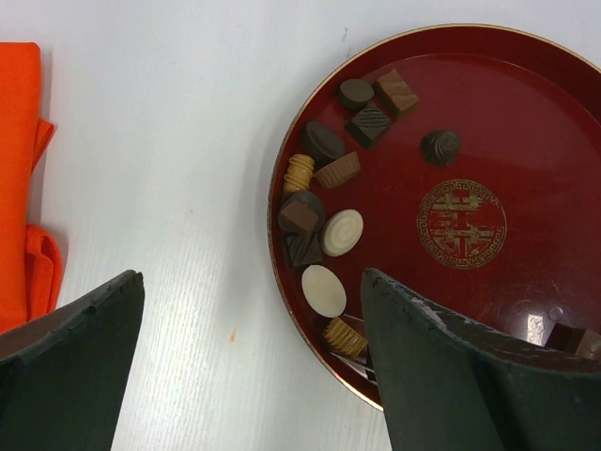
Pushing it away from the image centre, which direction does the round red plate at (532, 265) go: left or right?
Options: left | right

right

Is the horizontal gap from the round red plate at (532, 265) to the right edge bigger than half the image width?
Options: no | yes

no

